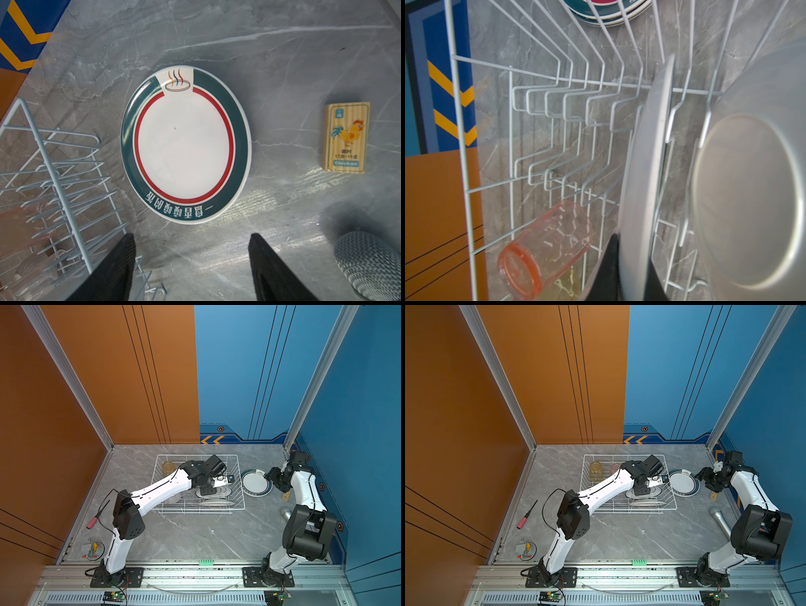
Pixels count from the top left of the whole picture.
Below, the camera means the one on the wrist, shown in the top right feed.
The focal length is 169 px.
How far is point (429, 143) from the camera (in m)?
0.334
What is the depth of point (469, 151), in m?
0.398
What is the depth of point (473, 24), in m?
0.325
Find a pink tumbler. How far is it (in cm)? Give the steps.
Pixel: (545, 248)
Edges: (526, 228), (565, 272)
Size in the image = √((565 − 526)² + (272 − 228)²) = 59 px
Real size ≈ 7.1 cm
Depth = focal length × real size ÷ size in the image = 169 × 7.1 ÷ 59 = 20.3 cm
